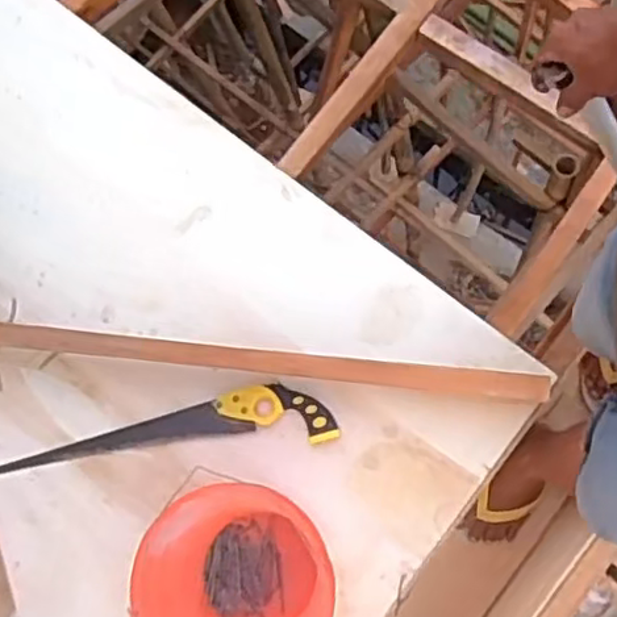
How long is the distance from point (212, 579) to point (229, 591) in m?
0.03

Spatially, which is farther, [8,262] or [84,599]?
[8,262]

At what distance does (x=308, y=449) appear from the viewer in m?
1.15

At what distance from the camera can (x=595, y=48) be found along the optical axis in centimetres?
62.7

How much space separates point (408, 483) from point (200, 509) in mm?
298

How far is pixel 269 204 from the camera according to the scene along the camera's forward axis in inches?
48.44

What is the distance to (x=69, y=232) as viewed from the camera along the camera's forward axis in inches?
50.35

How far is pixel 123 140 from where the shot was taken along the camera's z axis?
1290mm

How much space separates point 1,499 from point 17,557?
8.5 centimetres

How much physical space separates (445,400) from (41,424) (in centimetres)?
59.9

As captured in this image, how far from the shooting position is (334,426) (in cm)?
115.4

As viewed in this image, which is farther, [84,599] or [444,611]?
[444,611]

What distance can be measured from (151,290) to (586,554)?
754 mm

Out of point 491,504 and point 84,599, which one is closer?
point 84,599

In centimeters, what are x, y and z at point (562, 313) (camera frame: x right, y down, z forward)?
(38.1, 0.8, 114.4)

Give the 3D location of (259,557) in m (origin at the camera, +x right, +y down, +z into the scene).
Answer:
(-0.064, 0.349, 1.144)

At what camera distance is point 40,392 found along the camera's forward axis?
1.24 metres

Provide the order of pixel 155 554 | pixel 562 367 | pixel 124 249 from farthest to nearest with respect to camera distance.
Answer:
pixel 124 249 > pixel 562 367 > pixel 155 554

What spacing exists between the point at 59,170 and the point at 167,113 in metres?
0.19

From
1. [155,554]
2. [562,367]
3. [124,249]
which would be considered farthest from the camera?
[124,249]

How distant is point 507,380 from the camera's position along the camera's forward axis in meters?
1.07

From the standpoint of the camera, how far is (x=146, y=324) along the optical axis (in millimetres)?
1209

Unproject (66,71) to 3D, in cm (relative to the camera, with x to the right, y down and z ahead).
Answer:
(-39.4, -39.2, 133.6)
